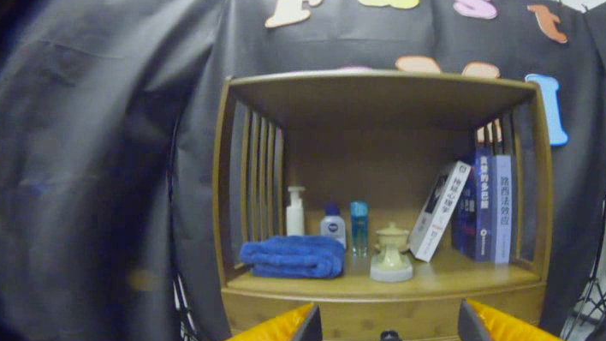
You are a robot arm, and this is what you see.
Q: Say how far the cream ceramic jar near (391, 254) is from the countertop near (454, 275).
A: 12.4 centimetres.
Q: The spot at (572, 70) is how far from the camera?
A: 65.9 centimetres.
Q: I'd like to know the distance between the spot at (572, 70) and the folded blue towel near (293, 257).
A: 124.6 centimetres.
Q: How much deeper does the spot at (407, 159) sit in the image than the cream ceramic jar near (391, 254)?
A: 27.7 centimetres.
